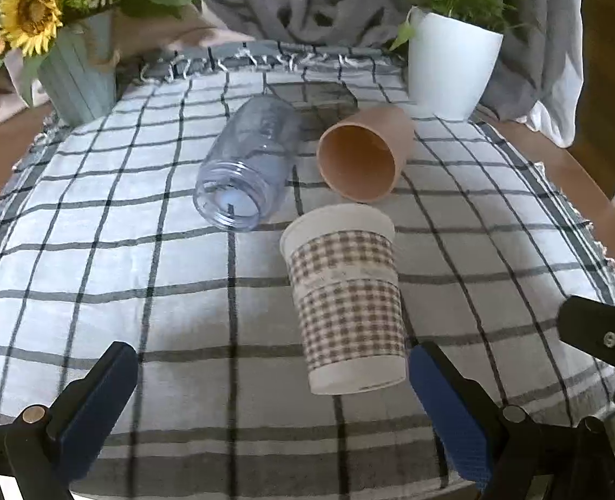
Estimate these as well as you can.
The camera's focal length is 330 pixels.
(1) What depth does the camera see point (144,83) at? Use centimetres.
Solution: 46.9 centimetres
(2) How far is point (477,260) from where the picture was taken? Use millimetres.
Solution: 259 millimetres
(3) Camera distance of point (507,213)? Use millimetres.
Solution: 305 millimetres
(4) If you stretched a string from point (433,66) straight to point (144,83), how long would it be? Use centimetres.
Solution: 46.1 centimetres
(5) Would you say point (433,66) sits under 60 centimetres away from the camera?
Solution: yep
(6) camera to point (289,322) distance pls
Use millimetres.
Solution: 213 millimetres
